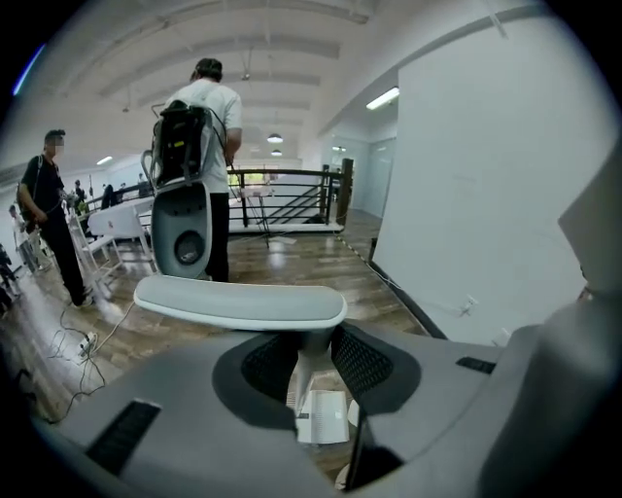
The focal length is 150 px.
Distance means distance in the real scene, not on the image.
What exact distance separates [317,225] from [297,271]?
1.316m

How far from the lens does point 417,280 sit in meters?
0.995

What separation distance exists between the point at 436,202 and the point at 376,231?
6.994 feet

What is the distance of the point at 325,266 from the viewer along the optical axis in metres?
1.564

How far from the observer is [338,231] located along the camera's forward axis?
253.6 cm

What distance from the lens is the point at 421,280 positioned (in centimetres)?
95.9

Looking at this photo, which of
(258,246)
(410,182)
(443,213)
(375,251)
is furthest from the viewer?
(258,246)

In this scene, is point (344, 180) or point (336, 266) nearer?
point (336, 266)

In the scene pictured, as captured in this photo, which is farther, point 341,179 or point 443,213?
point 341,179

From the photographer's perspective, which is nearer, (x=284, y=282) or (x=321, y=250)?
(x=284, y=282)

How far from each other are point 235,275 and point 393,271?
149.6cm

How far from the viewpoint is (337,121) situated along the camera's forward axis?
7.671 feet

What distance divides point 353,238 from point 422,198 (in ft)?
4.853

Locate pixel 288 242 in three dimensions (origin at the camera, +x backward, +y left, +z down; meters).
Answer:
(-2.066, 0.356, -0.073)

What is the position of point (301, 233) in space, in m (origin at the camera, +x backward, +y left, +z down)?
(-2.409, 0.188, -0.230)

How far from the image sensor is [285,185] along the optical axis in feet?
7.140

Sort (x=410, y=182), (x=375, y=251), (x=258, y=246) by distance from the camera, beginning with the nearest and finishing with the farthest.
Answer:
(x=410, y=182), (x=375, y=251), (x=258, y=246)

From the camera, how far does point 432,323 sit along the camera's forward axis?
81.9 cm

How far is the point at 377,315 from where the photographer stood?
100.6cm

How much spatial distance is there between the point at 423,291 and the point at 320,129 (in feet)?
12.628

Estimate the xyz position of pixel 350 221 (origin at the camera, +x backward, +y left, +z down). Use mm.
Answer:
(-3350, -871, -623)

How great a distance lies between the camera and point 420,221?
3.115 feet

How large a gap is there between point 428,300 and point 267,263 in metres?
1.512
